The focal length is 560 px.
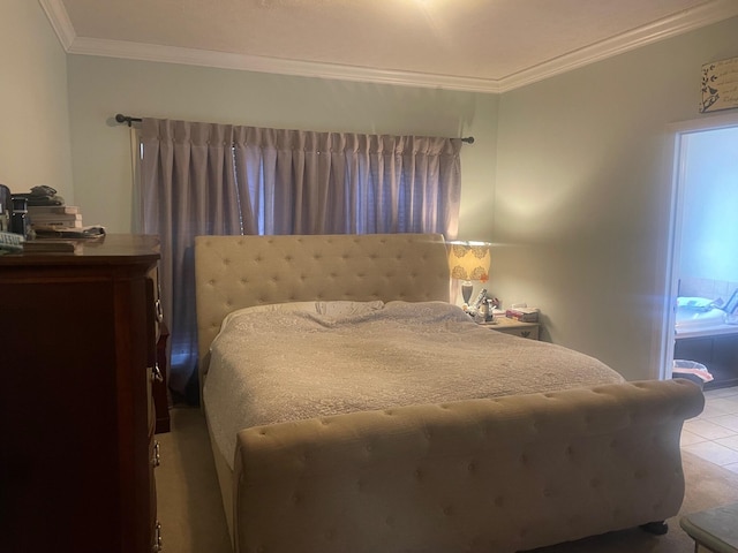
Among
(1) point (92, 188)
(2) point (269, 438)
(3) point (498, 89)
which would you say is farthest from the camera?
(3) point (498, 89)

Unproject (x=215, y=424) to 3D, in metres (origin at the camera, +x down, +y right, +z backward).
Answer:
(0.73, -0.75, -2.72)

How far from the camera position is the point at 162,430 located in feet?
11.1

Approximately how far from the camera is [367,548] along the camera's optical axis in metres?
1.86

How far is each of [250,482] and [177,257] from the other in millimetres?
2439

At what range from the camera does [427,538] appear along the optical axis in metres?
1.94

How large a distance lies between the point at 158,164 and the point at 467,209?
2433 millimetres

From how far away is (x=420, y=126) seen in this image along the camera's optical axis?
4.43m

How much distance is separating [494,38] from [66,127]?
2.70 m

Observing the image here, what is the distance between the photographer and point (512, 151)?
452 centimetres

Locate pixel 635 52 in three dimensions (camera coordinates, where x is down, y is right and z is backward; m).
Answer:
(-1.37, 1.63, -3.38)

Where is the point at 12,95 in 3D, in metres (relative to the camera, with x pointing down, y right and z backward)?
(-0.72, -1.42, -2.21)

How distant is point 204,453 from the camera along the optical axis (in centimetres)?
314

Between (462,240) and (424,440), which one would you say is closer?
(424,440)

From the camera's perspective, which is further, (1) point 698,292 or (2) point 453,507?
(1) point 698,292

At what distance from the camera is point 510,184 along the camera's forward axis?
4543 millimetres

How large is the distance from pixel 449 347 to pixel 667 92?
1948mm

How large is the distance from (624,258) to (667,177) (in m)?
0.55

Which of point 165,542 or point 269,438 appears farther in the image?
point 165,542

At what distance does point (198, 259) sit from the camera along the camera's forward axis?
3.67 m

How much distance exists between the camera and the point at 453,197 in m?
4.49

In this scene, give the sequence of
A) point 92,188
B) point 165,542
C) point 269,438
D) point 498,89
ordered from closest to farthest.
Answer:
1. point 269,438
2. point 165,542
3. point 92,188
4. point 498,89

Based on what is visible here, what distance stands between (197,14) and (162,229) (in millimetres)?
1406
